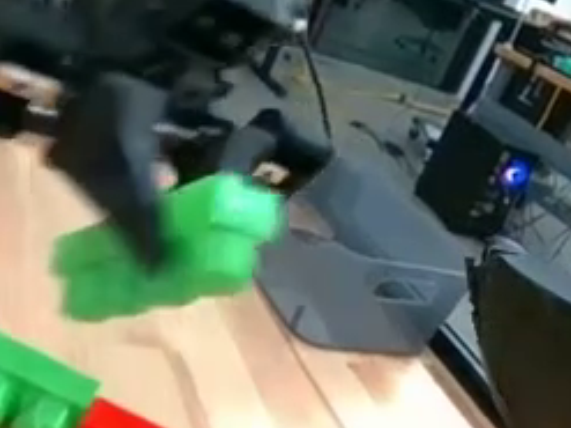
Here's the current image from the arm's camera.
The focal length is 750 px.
1. If you stretched a string from the surface at (396,21) straight to the surface at (197,102), how long would it be? In m, please. Roughly is fine. Use a full sentence.
Going straight from the surface at (396,21) to the surface at (197,102) covers 5.71m.
2. Now determine: the surface at (98,357) or the surface at (197,102), which is farther from the camera? Use a full sentence.
In terms of distance to the camera, between the surface at (98,357) and the surface at (197,102) the larger belongs to the surface at (98,357).
3. Find which of the surface at (546,38) and the surface at (216,70) lies farther from the camera. Use a full sentence.
As for the surface at (546,38) and the surface at (216,70), the farther away is the surface at (546,38).
